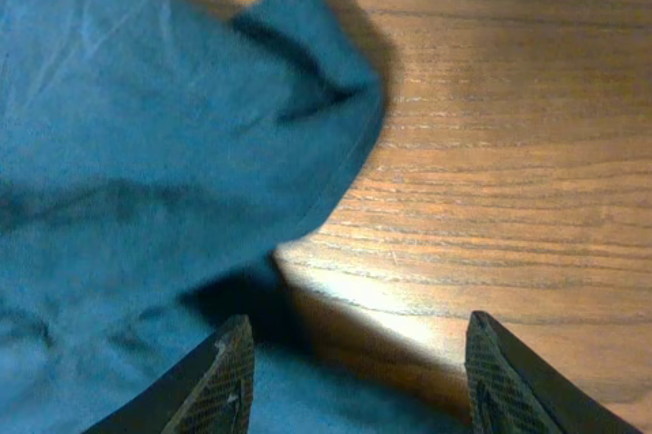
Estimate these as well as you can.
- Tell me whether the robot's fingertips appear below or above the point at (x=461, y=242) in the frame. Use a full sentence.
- The robot's fingertips appear below the point at (x=461, y=242) in the frame.
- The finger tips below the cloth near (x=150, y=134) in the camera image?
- Yes.
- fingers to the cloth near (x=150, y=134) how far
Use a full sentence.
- Measured at the fingertips, my distance to the cloth near (x=150, y=134) is 19.8 centimeters.
